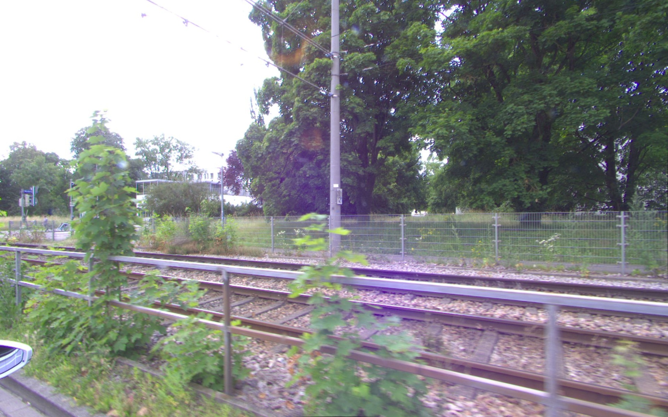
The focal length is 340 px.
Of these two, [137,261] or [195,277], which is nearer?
[137,261]

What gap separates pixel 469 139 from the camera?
12.1m

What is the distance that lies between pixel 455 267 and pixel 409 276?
6.74ft

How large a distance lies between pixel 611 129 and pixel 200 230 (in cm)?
1653

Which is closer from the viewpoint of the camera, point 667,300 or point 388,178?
point 667,300

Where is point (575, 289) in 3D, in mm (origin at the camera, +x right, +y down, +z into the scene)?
(4462, 1327, 6331)

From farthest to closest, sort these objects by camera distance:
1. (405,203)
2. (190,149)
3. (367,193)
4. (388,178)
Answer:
1. (190,149)
2. (405,203)
3. (388,178)
4. (367,193)

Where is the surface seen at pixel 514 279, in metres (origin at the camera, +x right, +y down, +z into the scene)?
(4.07, 1.41, 7.70)

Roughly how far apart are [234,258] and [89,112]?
905cm

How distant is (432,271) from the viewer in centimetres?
871

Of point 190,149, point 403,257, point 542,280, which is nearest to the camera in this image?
point 542,280

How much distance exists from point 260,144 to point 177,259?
6255 millimetres

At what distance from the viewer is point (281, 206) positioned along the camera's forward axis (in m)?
19.7

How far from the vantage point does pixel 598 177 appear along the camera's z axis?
14.3 metres

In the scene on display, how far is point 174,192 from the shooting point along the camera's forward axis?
2571 centimetres

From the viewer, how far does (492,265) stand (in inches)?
355

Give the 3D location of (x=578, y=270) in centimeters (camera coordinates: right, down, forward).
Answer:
(571, 125, 798)

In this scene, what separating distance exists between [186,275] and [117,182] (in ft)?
18.7

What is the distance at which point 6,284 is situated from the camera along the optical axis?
4.24 metres

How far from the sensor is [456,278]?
24.3 ft

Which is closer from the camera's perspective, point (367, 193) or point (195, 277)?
point (195, 277)

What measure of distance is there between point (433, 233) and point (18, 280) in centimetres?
1238

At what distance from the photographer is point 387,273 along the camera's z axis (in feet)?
27.1
